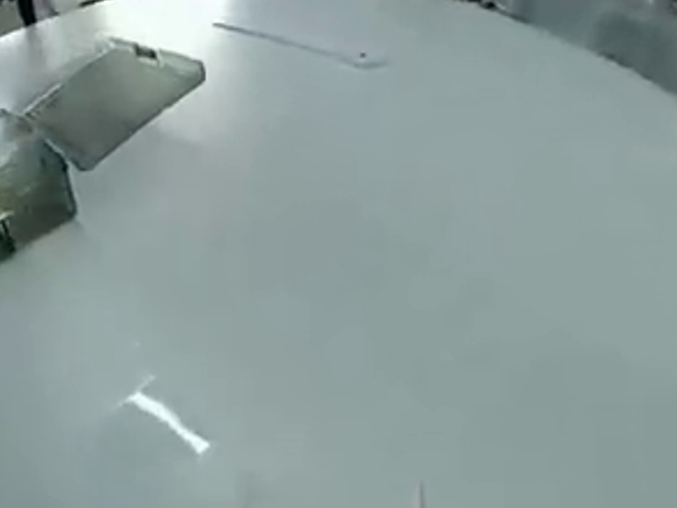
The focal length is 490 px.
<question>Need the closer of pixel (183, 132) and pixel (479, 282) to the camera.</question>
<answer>pixel (479, 282)</answer>
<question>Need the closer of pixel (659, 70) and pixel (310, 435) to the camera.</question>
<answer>pixel (310, 435)</answer>
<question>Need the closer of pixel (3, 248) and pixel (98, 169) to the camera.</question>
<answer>pixel (3, 248)</answer>
